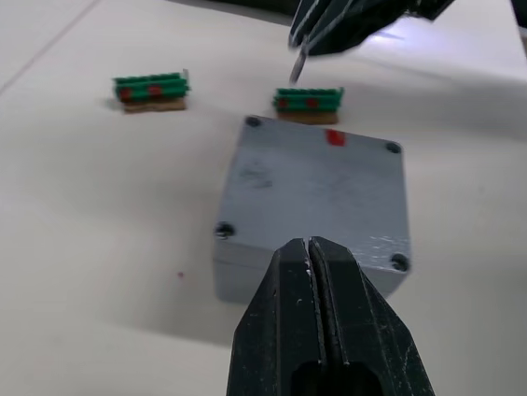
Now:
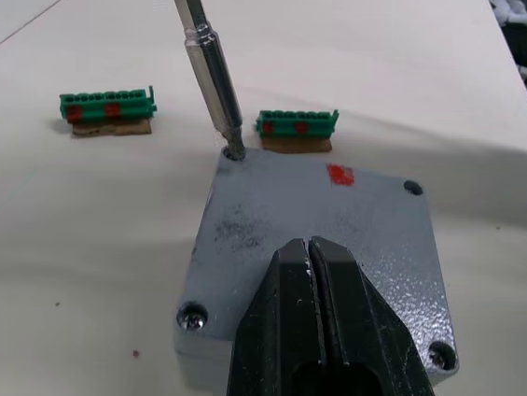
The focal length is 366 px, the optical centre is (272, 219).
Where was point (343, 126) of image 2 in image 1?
[350, 101]
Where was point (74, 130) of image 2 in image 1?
[125, 107]
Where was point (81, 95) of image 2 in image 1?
[130, 78]
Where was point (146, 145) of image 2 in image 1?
[182, 118]
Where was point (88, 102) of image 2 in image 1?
[135, 83]
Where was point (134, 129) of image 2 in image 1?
[172, 106]
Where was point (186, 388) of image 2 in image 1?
[217, 295]
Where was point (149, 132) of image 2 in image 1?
[184, 108]
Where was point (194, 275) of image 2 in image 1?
[223, 205]
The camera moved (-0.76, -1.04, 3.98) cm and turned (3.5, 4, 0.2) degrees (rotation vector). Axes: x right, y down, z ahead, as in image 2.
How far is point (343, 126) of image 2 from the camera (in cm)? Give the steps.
In image 1: (350, 101)
Lens distortion: small
Without the rotation = (350, 101) rotated by (-3.5, -4, -0.2) degrees = (322, 126)
Parallax in x = 322 - 343 = -21 px
Pixels from centre = 322 - 272 = 50 px
Depth = (focal length * move right - pixels from centre * move ahead) / parallax = (366 * (-0.76) - 50 * 3.98) / (-21) = (-278.16 - 199) / (-21) = -477.16 / (-21) = 22.7 cm
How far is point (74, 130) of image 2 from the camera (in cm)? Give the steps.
In image 1: (125, 107)
Lens distortion: small
Without the rotation = (125, 107) rotated by (-3.5, -4, -0.2) degrees = (97, 129)
Parallax in x = 97 - 74 = 23 px
Pixels from centre = 97 - 272 = -175 px
Depth = (focal length * move right - pixels from centre * move ahead) / parallax = (366 * (-0.76) - (-175) * 3.98) / 23 = (-278.16 - (-696.5)) / 23 = 418.34 / 23 = 18.2 cm
